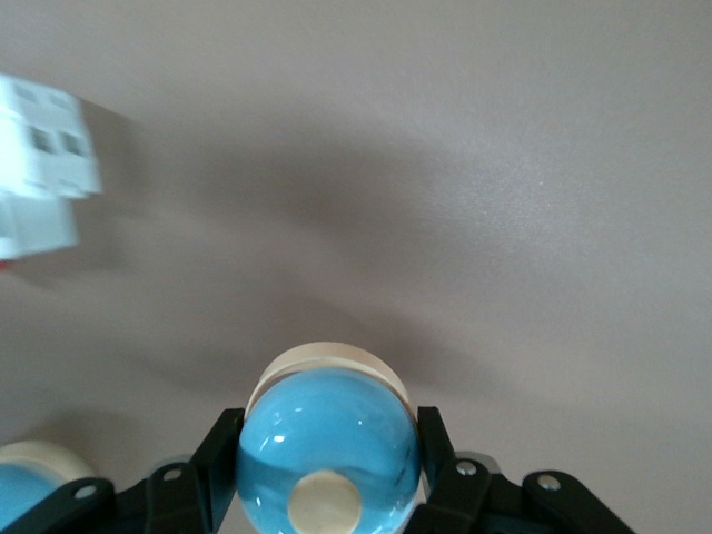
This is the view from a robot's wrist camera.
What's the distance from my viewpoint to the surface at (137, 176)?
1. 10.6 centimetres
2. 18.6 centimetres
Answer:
2
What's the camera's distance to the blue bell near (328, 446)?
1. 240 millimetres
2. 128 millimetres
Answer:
2
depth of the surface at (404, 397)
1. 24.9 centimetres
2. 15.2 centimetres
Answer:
2
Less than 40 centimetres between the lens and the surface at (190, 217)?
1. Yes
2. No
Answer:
1
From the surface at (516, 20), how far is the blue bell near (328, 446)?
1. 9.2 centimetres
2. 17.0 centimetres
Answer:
2
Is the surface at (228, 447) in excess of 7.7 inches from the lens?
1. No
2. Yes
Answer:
1
